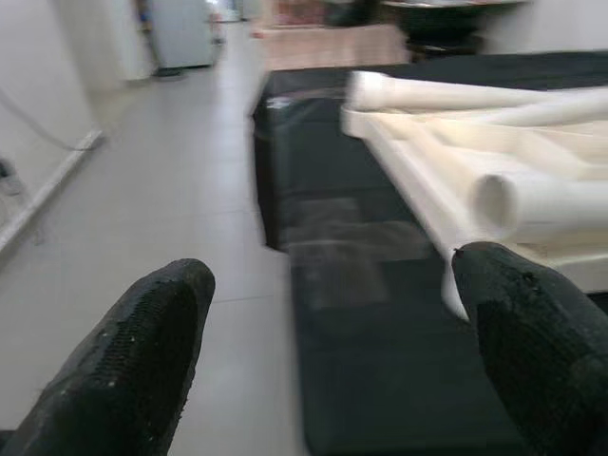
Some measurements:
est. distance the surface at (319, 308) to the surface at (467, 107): 343 millimeters
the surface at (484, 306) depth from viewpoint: 83 millimeters
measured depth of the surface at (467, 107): 470 millimeters
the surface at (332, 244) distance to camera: 320 millimeters
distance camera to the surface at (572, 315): 65 millimeters
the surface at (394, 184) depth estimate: 397 millimeters
